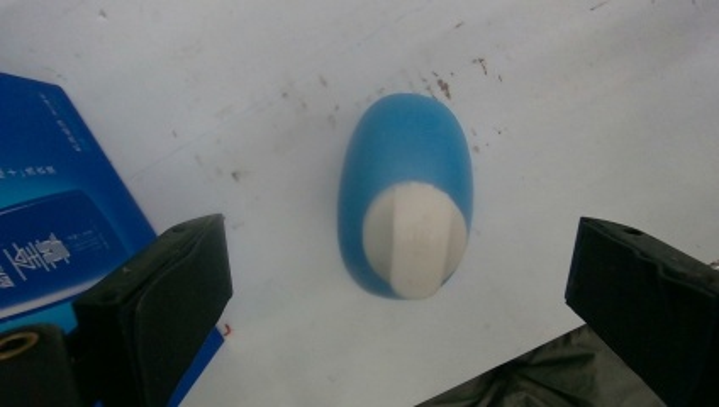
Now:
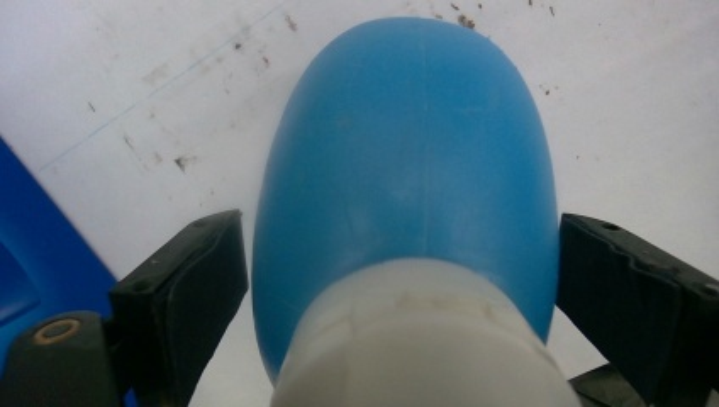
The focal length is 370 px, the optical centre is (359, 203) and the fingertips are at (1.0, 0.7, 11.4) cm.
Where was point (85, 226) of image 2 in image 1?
[157, 223]
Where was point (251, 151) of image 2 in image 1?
[288, 169]
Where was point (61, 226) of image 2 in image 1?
[141, 221]
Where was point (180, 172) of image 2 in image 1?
[234, 182]
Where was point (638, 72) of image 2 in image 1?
[561, 120]
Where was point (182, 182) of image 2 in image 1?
[235, 190]
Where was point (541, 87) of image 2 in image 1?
[495, 129]
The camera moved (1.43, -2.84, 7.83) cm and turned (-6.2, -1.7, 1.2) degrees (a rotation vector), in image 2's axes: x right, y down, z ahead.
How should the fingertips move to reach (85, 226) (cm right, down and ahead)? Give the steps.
Match in image 1: (157, 223)
Lens distortion: small
With the camera's turn undone = (157, 223) rotated by (6.2, 1.7, -1.2) degrees = (171, 187)
Parallax in x = 171 - 85 = 86 px
Pixels from centre = 171 - 359 = -188 px
Depth = (focal length * move right - pixels from centre * move ahead) / parallax = (370 * 1.43 - (-188) * 7.83) / 86 = (529.1 - (-1472.04)) / 86 = 2001.14 / 86 = 23.3 cm
Right of the camera ≈ -17.5 cm
Down from the camera ≈ 1.4 cm
From the fingertips = (right, down, depth) - fingertips = (-17.5, 1.4, 23.3) - (1.0, 0.7, 11.4) = (-18.5, 0.7, 11.9) cm
If I closed now, would that point be between the fingertips? no
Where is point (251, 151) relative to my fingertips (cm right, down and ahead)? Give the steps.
Match in image 1: (288, 169)
Lens distortion: small
With the camera's turn undone = (288, 169) rotated by (6.2, 1.7, -1.2) degrees = (297, 130)
Parallax in x = 297 - 251 = 46 px
Pixels from centre = 297 - 359 = -62 px
Depth = (focal length * move right - pixels from centre * move ahead) / parallax = (370 * 1.43 - (-62) * 7.83) / 46 = (529.1 - (-485.46)) / 46 = 1014.56 / 46 = 22.1 cm
Right of the camera = (x - centre x) * depth / focal length = (251 - 359) * 22.1 / 370 = -6.5 cm
Down from the camera = (y - centre y) * depth / focal length = (151 - 203) * 22.1 / 370 = -3.1 cm
From the fingertips = (right, down, depth) - fingertips = (-6.5, -3.1, 22.1) - (1.0, 0.7, 11.4) = (-7.5, -3.8, 10.7) cm
If I closed now, would that point be between the fingertips? no
